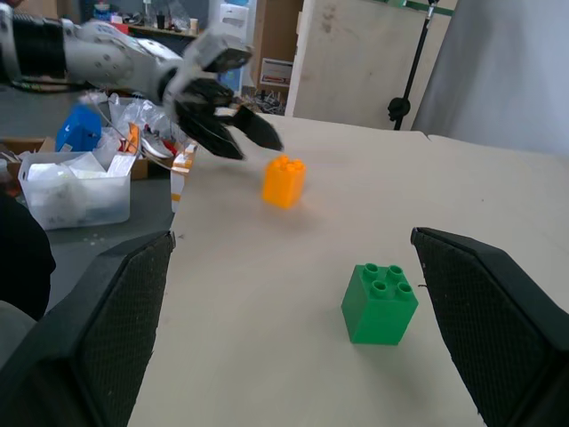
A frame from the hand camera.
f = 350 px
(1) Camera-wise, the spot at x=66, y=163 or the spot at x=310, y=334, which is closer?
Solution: The spot at x=310, y=334.
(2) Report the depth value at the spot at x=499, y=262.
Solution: 2.9 in.
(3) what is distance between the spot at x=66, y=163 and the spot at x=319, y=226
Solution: 50.8 in.
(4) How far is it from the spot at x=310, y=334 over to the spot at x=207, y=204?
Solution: 6.4 in.
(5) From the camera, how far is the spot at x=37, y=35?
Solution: 12.9 in.
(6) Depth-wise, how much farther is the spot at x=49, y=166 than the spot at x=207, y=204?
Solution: 35.2 in.
